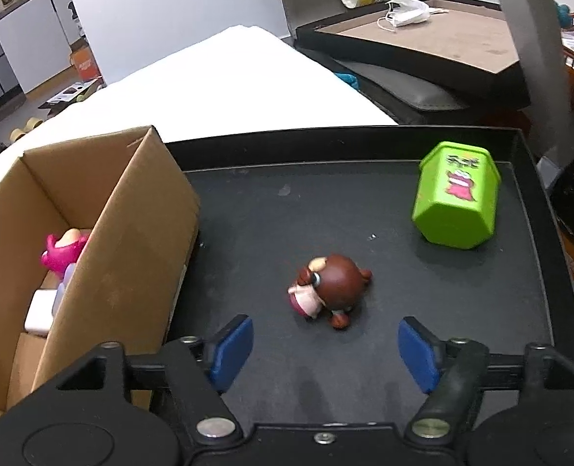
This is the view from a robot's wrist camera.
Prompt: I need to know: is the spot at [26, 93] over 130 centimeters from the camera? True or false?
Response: true

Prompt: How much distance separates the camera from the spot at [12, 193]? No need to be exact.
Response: From the lens, the spot at [12, 193] is about 23 centimeters away.

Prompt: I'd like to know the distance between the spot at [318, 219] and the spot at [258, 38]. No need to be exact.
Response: The Euclidean distance from the spot at [318, 219] to the spot at [258, 38] measures 40 centimeters.

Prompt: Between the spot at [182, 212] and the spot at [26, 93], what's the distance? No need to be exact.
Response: A straight line from the spot at [182, 212] to the spot at [26, 93] would be 274 centimeters long.

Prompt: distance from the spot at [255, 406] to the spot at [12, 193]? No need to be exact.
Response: The spot at [12, 193] lies at a distance from the spot at [255, 406] of about 24 centimeters.

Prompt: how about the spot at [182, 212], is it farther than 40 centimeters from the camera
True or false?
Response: false

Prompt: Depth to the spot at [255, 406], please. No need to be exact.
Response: The spot at [255, 406] lies at roughly 19 centimeters from the camera.

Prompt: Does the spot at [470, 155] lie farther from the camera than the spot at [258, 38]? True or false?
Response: false

